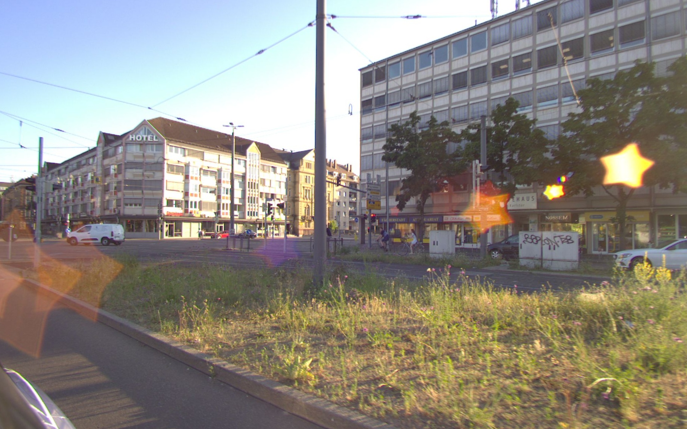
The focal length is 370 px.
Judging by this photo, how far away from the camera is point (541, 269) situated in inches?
570

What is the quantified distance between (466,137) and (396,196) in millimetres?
12516

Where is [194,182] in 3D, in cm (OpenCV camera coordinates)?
(-2707, -568, 6702)

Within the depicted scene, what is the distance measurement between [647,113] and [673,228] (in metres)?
9.42

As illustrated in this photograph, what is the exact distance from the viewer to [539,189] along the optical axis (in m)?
30.1

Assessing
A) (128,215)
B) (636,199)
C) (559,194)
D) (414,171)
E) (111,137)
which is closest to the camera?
(559,194)

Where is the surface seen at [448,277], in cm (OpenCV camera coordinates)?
(320, 188, 1137)

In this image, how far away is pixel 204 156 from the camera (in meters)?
68.8

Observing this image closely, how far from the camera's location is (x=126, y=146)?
62.3 m

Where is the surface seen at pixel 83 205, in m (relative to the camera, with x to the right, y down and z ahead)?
(-55.16, -1.92, 77.63)

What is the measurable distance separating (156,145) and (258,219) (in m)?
24.7

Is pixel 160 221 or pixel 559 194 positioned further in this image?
pixel 160 221

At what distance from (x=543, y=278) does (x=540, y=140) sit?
15633 millimetres

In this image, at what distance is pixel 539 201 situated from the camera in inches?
1180

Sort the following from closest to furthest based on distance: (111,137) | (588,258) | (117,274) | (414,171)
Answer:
(117,274), (588,258), (414,171), (111,137)

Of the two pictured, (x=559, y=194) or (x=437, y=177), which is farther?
(x=437, y=177)

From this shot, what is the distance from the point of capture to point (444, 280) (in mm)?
10735

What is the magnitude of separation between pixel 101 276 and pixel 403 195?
31930mm

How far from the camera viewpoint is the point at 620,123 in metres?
22.9

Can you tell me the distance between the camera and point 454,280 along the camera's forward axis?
10.9 meters

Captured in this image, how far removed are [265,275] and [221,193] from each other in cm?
6455

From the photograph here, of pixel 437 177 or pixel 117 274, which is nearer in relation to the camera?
pixel 117 274

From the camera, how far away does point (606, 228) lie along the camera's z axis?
31.3m
